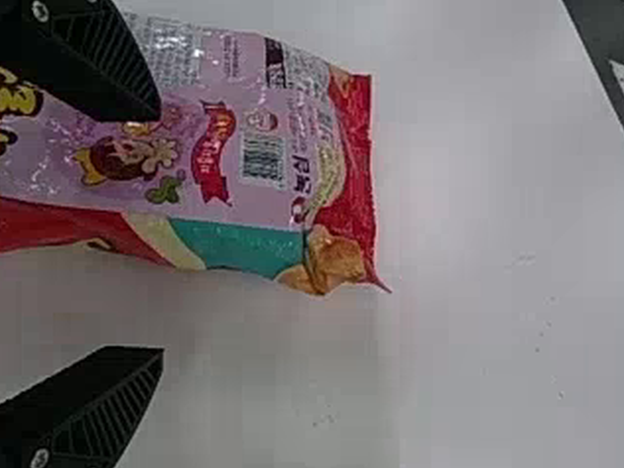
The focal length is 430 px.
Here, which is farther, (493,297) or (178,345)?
(493,297)

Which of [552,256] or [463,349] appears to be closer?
[463,349]

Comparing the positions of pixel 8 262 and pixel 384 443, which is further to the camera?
pixel 384 443

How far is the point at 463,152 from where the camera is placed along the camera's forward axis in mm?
346

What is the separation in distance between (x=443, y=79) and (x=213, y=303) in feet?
0.959

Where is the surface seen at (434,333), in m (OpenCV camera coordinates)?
(0.075, 0.061, 0.259)

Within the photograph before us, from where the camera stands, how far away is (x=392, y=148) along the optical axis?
1.045ft

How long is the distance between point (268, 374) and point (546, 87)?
41.8cm

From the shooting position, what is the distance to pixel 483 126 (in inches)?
14.59

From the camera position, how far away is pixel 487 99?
1.285 feet

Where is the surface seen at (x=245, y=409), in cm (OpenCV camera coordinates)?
(-3.1, 8.3, 20.3)

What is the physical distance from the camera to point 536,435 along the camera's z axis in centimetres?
25.3

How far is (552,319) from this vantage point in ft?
0.980

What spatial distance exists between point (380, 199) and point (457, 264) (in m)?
0.069

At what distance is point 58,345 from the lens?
18.7 centimetres

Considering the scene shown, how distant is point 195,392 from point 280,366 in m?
0.043

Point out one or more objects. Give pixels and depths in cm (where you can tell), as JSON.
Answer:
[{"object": "black-and-white barcode", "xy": [262, 158]}, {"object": "white tabletop", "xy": [485, 223], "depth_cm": 31.8}, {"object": "pink-and-red plastic snack bag", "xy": [221, 174]}]

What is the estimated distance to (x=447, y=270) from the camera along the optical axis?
28.5 centimetres
